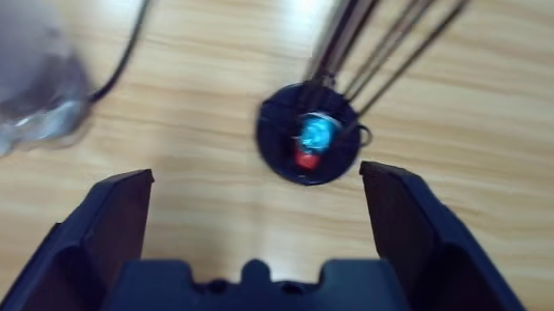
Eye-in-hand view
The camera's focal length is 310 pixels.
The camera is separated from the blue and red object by 248 mm.
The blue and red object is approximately 25 mm in width.
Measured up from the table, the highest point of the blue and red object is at 72 mm.
